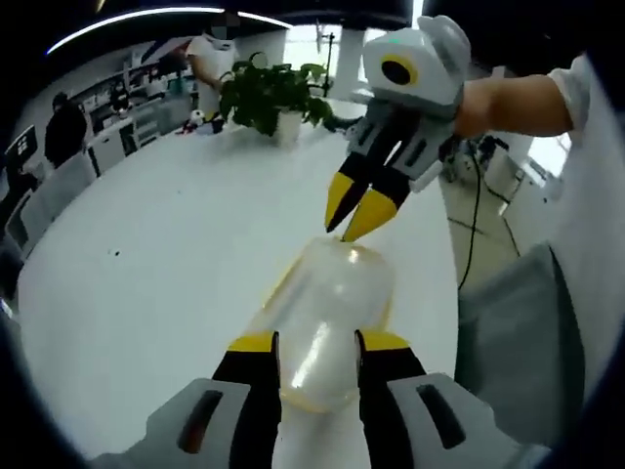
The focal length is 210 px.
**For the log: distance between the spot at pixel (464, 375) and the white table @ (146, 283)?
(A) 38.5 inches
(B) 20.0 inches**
(B) 20.0 inches

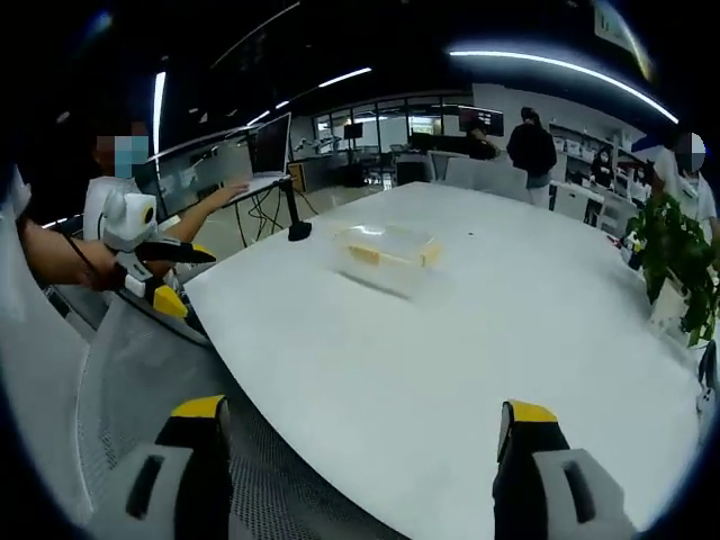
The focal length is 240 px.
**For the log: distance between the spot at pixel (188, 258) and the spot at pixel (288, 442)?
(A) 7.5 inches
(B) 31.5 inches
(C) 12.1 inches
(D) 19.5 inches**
(C) 12.1 inches

